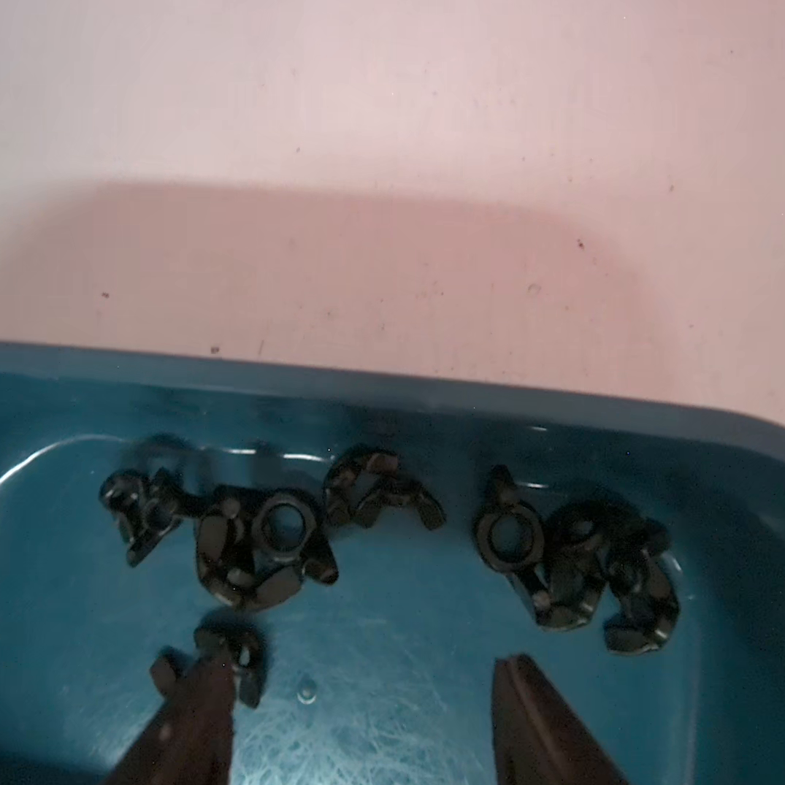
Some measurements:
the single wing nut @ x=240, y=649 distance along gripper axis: 4.0 centimeters
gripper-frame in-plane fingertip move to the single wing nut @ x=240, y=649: 4.1 centimeters left, then 4.1 centimeters down
